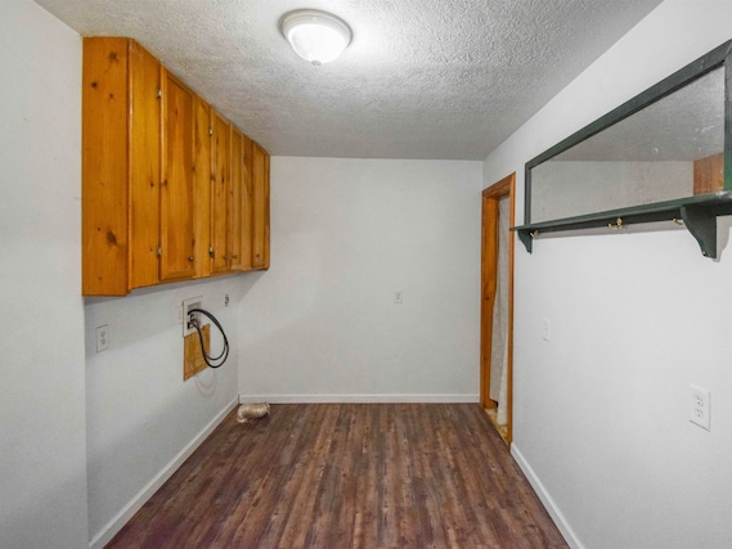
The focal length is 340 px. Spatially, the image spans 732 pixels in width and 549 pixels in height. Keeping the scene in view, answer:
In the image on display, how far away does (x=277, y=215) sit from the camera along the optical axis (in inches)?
129

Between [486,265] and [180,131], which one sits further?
[486,265]

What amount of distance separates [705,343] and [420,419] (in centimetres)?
232

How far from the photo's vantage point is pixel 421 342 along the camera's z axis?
330 cm

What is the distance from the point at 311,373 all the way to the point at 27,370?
2.27 meters

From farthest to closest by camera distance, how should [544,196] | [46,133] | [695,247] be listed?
[544,196] > [46,133] > [695,247]

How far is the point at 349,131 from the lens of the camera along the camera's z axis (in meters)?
2.54

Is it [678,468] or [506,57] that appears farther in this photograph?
[506,57]

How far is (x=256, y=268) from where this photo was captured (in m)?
2.98

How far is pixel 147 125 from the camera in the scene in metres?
1.55

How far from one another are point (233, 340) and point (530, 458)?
2.57 metres

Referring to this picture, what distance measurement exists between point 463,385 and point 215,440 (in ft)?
7.25

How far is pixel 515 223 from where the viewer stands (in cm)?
244

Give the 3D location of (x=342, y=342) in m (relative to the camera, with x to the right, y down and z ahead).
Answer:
(-0.22, 0.66, 3.32)

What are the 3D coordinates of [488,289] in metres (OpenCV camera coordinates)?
(1.13, 0.14, 3.15)

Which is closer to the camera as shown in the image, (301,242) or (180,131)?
(180,131)

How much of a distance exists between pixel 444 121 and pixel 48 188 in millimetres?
2094

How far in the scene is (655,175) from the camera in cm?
117

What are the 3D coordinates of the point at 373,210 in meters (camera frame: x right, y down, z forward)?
(0.08, -0.61, 3.27)

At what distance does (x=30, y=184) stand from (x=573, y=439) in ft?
8.37

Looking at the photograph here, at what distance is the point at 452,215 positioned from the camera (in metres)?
3.26

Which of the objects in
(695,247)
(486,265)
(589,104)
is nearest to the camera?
(695,247)

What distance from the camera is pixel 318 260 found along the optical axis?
10.8ft
